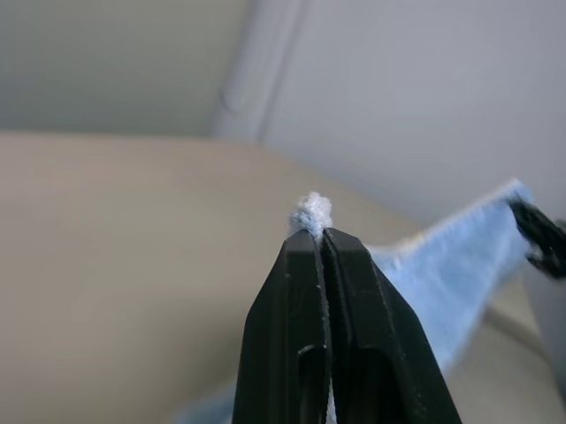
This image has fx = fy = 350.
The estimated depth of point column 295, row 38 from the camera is 1.01 m.
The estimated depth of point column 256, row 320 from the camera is 0.07 m.
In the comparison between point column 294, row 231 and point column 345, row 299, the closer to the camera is point column 345, row 299.
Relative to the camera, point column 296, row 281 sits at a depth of 0.07 m.
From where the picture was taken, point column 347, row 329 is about 0.06 m away.
